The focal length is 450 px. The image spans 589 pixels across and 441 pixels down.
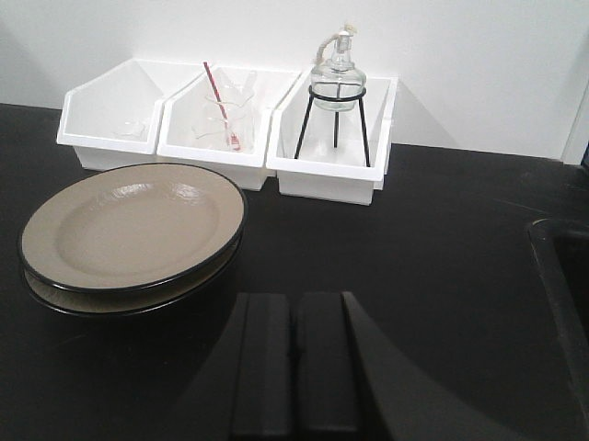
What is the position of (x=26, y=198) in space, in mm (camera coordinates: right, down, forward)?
(-377, -11, 643)

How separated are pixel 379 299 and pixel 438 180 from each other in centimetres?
27.6

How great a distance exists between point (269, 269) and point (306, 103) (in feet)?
1.022

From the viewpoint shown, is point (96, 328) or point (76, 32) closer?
point (96, 328)

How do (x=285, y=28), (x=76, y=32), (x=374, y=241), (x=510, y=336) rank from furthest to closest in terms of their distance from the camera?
(x=76, y=32) > (x=285, y=28) > (x=374, y=241) > (x=510, y=336)

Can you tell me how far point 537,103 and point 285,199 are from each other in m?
0.415

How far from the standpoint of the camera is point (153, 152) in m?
0.641

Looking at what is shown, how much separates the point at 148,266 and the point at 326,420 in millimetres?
400

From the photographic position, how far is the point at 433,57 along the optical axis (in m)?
0.704

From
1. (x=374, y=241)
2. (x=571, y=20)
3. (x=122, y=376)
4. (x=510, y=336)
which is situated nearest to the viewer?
(x=122, y=376)

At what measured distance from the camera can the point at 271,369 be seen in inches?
3.37

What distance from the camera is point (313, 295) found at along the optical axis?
111 millimetres

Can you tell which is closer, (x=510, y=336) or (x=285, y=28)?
(x=510, y=336)

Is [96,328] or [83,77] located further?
[83,77]

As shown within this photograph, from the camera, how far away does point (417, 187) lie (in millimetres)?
668

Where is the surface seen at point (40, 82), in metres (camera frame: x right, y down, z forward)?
(-0.501, -0.246, 0.903)

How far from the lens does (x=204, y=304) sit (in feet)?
1.556

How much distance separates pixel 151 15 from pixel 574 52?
0.659 metres

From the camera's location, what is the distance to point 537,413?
373 mm

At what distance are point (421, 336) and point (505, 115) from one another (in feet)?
1.457

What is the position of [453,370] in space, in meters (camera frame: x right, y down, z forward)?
(0.139, 0.145, 0.408)

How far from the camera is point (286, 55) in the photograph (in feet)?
2.488

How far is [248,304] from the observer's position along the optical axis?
0.356 feet
